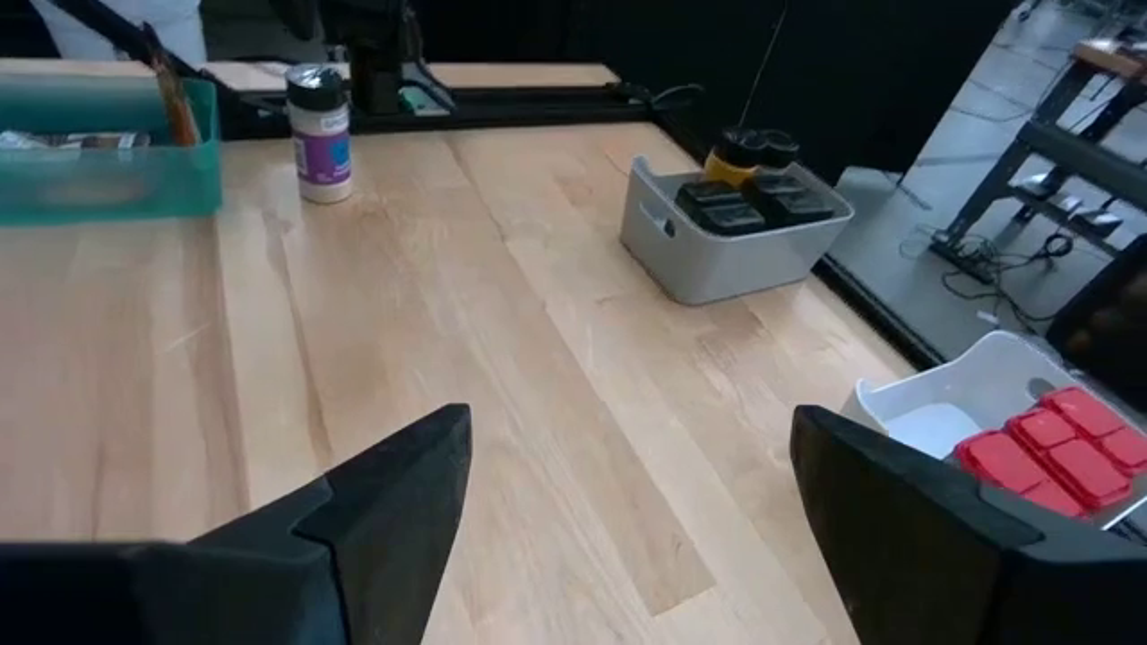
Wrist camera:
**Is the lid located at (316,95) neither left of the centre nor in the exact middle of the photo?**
No

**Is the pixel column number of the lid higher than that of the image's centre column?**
No

